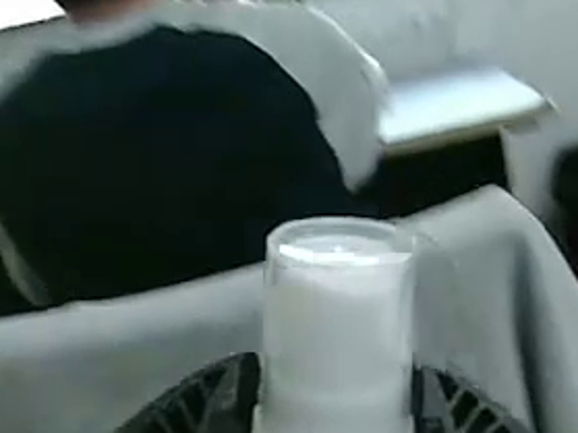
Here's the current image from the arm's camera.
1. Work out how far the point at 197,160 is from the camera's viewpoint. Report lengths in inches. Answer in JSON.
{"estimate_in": 35}
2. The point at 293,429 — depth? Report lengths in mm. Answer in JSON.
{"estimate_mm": 128}
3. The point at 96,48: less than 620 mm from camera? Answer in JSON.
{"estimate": false}
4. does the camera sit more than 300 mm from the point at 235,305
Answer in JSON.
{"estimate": true}
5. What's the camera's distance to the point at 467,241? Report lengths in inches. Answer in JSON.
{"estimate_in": 26}
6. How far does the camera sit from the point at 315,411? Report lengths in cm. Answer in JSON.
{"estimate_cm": 13}
